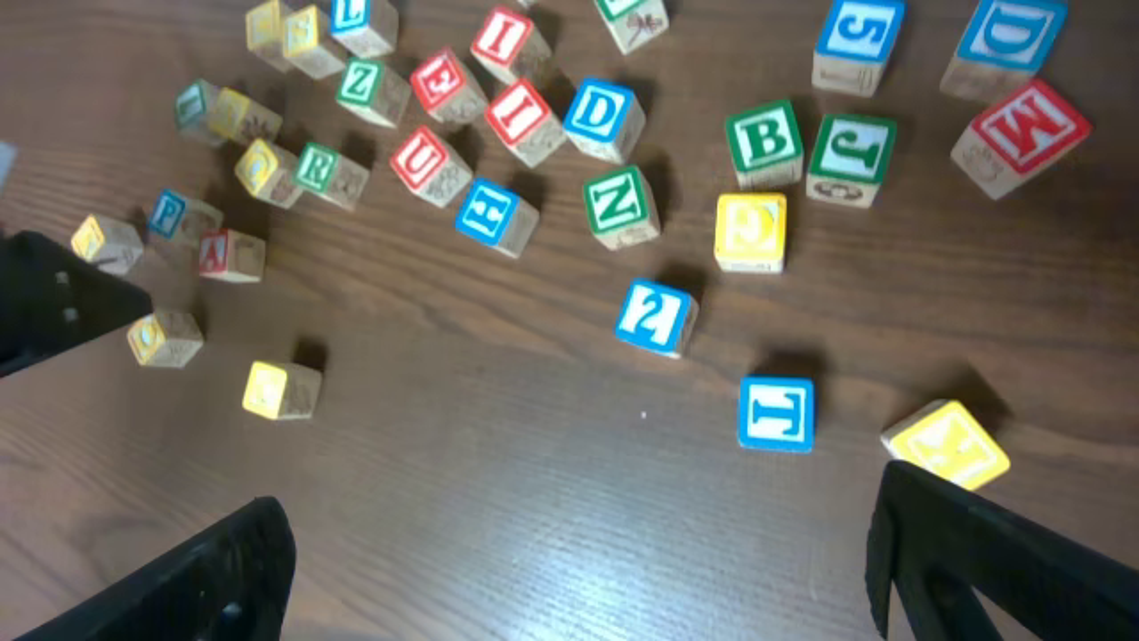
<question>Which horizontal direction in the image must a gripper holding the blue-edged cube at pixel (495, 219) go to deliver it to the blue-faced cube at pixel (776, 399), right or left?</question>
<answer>right</answer>
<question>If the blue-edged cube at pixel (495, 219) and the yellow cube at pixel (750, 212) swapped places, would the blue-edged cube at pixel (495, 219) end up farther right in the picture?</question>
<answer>yes</answer>
